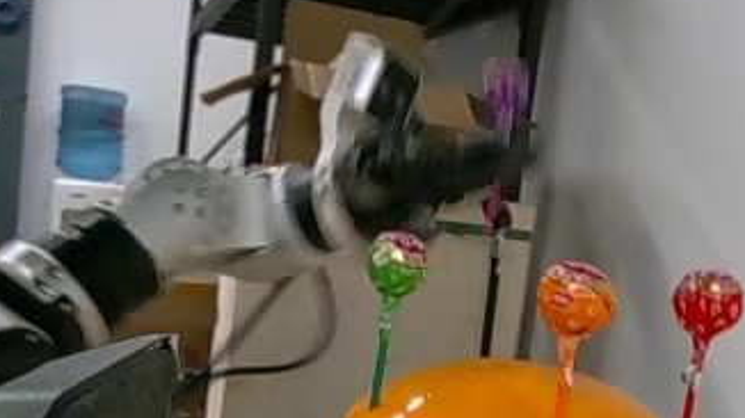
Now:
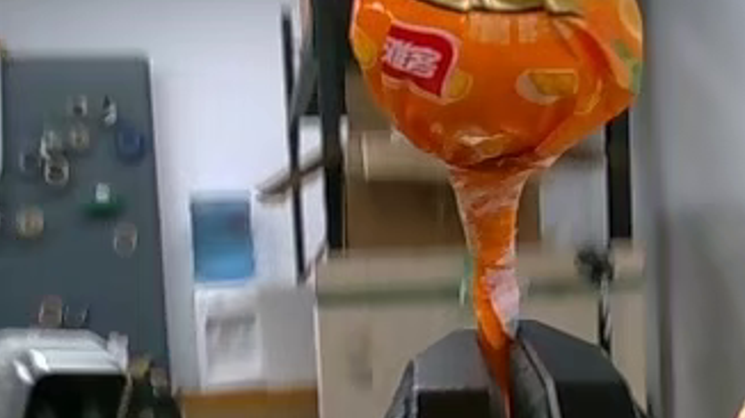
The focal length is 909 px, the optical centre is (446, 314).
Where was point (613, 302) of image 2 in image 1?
[501, 248]
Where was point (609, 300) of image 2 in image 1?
[497, 246]
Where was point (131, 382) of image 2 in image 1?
moved
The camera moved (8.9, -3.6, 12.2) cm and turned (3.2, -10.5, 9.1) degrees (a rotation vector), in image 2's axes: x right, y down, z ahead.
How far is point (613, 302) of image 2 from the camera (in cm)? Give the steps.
In image 1: (501, 248)
Lens distortion: small
Corrected for the turn = (501, 248) rotated by (-3.2, 10.5, -9.1) degrees = (663, 276)
Disparity in x = 663 - 613 = 50 px
Pixels from centre = 663 - 446 = 217 px
Depth = (focal length · move right - pixels from centre · move ahead) / disparity = (909 · 8.9 - 217 · 12.2) / 50 = (8090.1 - 2647.4) / 50 = 5442.7 / 50 = 108.9 cm
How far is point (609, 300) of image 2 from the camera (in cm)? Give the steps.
In image 1: (497, 246)
Lens distortion: small
Corrected for the turn = (497, 246) rotated by (-3.2, 10.5, -9.1) degrees = (659, 275)
Disparity in x = 659 - 609 = 50 px
Pixels from centre = 659 - 446 = 213 px
Depth = (focal length · move right - pixels from centre · move ahead) / disparity = (909 · 8.9 - 213 · 12.2) / 50 = (8090.1 - 2598.6) / 50 = 5491.5 / 50 = 109.8 cm
